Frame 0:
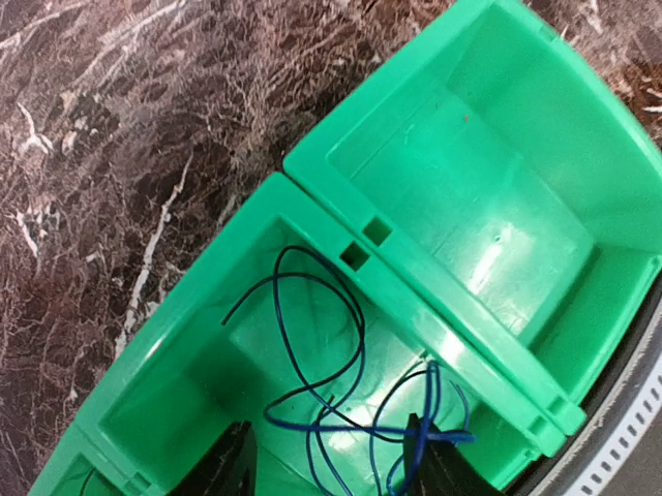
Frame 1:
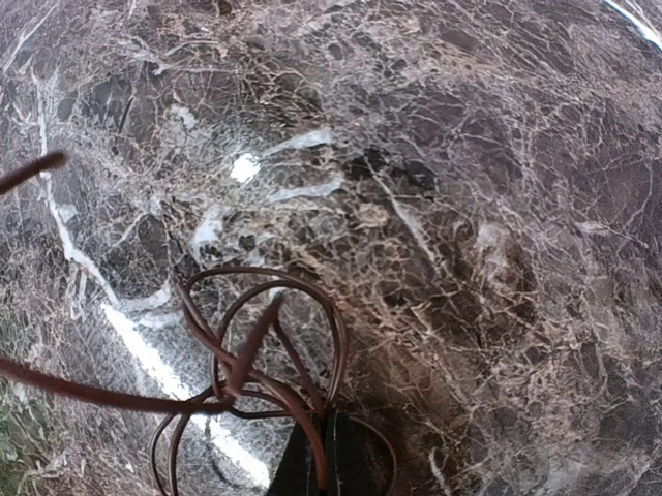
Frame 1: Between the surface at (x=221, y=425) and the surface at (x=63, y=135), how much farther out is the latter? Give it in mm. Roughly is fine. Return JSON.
{"answer_mm": 31}
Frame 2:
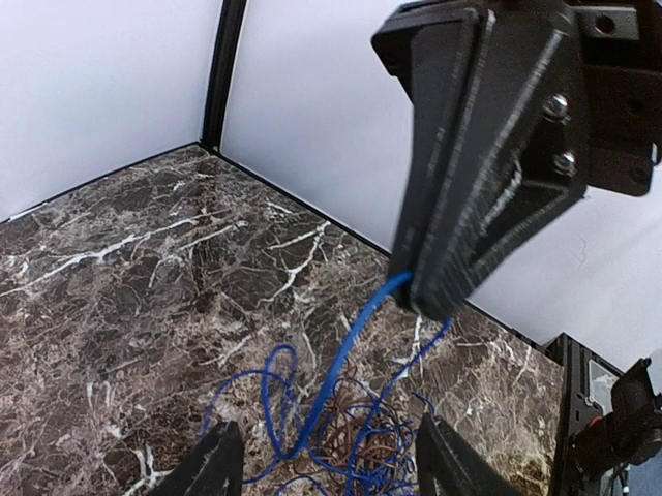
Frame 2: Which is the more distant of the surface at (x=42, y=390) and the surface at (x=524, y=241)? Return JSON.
{"answer": "surface at (x=42, y=390)"}
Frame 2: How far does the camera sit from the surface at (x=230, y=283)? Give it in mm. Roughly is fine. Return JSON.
{"answer_mm": 379}
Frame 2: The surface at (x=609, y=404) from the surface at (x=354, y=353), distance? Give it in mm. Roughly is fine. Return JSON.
{"answer_mm": 403}
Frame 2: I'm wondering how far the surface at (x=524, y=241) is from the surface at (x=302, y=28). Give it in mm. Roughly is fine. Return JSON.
{"answer_mm": 525}
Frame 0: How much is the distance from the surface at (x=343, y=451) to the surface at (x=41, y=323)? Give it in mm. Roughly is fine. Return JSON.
{"answer_mm": 210}
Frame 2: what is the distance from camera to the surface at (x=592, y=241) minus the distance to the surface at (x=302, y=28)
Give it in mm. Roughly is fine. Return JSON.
{"answer_mm": -86}
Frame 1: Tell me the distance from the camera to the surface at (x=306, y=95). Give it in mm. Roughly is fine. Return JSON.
{"answer_mm": 112}
